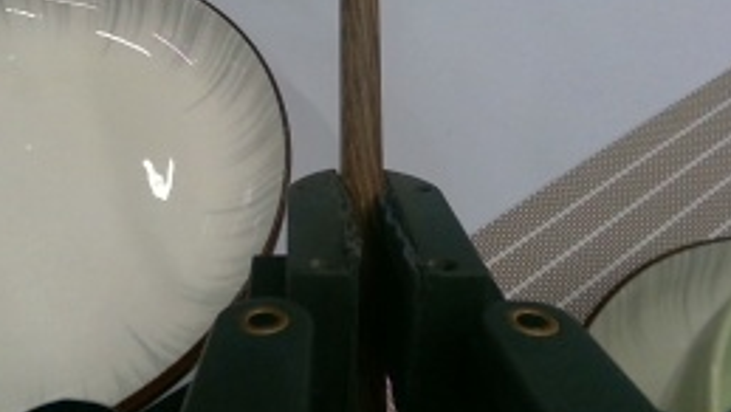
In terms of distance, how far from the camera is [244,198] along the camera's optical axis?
196 mm

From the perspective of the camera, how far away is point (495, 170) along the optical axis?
9.70 inches

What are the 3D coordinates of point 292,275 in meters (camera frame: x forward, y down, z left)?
(0.076, 0.009, 0.009)

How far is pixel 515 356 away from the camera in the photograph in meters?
0.07

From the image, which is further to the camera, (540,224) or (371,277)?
(540,224)

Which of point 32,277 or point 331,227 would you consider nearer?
point 331,227

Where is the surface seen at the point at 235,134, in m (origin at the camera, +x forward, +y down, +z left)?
(0.210, -0.025, 0.045)

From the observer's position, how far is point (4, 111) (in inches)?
8.46

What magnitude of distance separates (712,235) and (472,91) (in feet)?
0.35

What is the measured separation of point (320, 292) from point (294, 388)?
0.74 inches

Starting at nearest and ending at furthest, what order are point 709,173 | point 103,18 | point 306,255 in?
1. point 306,255
2. point 103,18
3. point 709,173

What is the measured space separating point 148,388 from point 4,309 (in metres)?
0.07

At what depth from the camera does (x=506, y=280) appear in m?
0.22

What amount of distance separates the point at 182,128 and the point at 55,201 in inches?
1.99

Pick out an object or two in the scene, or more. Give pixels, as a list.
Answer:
- chopstick (359, 21)

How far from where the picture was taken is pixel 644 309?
19.7cm

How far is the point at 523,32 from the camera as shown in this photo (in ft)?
0.95

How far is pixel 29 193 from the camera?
0.20 m
